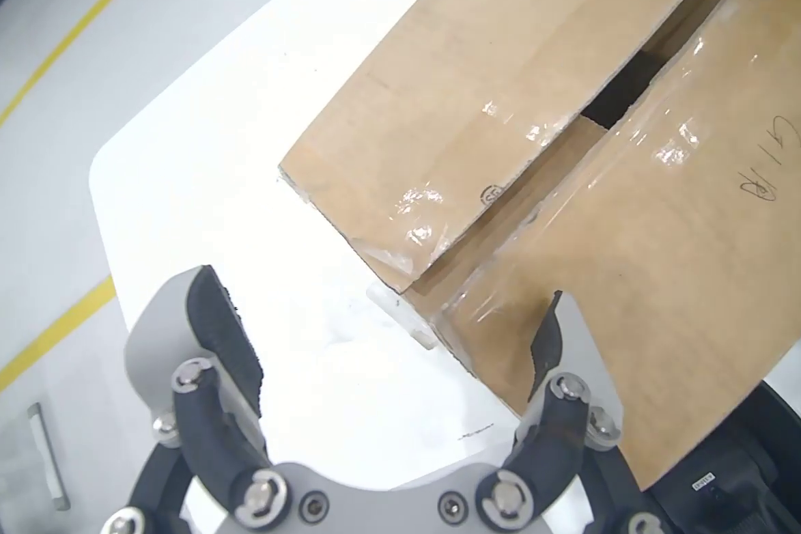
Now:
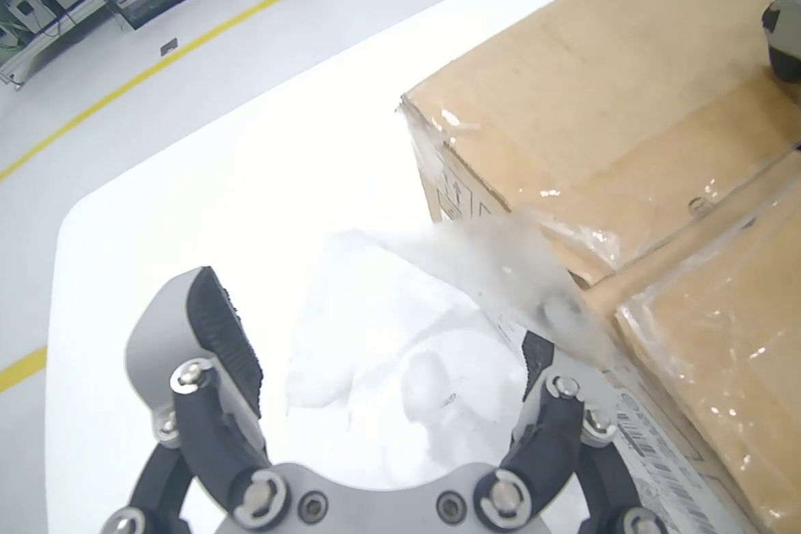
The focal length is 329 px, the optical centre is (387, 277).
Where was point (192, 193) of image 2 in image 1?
[211, 126]
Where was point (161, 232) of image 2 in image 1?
[191, 168]
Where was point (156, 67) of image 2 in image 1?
out of view
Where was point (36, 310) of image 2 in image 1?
[60, 270]
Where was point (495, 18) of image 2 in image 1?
out of view
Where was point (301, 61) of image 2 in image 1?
out of view
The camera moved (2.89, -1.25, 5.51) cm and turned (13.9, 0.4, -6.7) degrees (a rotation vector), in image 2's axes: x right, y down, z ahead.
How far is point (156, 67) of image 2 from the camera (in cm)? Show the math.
In image 1: out of view, so can't triangulate
Depth by eye: about 170.6 cm
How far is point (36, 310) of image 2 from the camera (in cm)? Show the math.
In image 1: (60, 270)
Lens distortion: too large to triangulate
Depth by eye: about 129.0 cm
